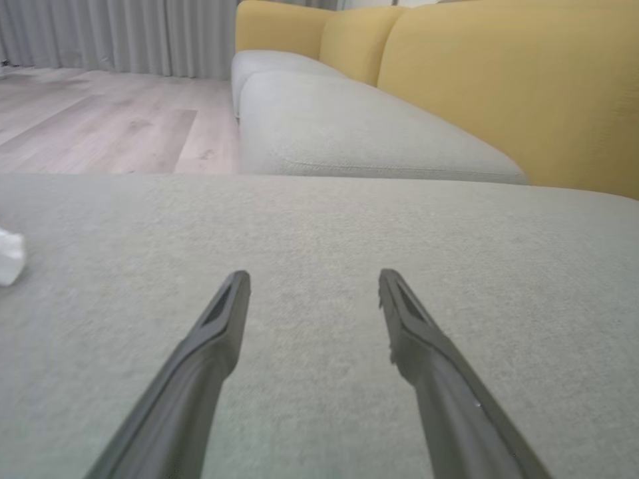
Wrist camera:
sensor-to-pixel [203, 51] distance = 10.2 ft.
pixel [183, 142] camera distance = 5.0 ft.
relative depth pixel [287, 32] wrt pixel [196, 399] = 7.7 ft.
